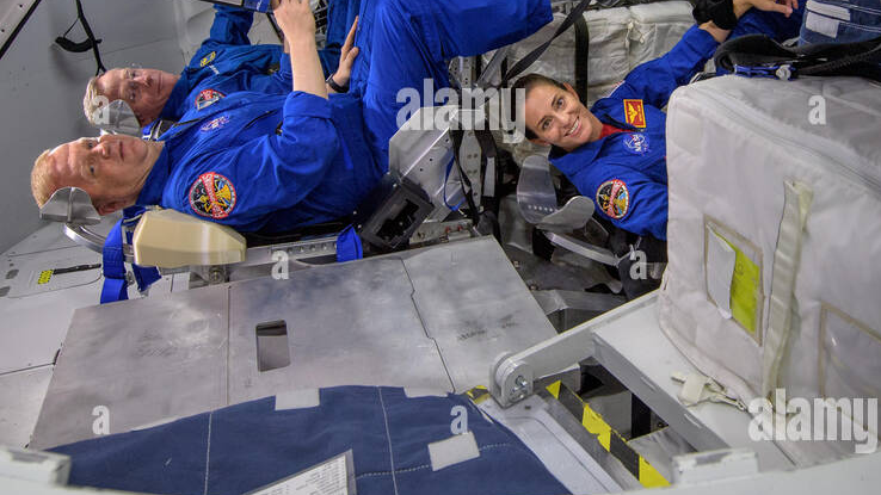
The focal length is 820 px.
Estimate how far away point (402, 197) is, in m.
2.130
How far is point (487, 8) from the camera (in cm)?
204.6
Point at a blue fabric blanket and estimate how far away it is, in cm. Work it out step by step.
Position in the image: (315, 439)
Edges: (59, 449), (529, 453)
Span in the image = √((529 - 59)² + (453 - 449)²) = 470 px
True span ≈ 67.5 cm
Depth = focal length · true span / span in the image = 820 · 67.5 / 470 = 117.8 cm
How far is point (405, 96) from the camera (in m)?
2.125
